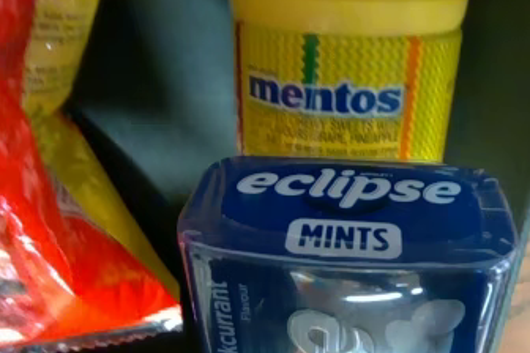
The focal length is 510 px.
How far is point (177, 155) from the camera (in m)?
0.165
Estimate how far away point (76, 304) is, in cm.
9.6
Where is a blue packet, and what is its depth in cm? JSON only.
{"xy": [350, 254], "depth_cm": 6.0}
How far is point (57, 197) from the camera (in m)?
0.086
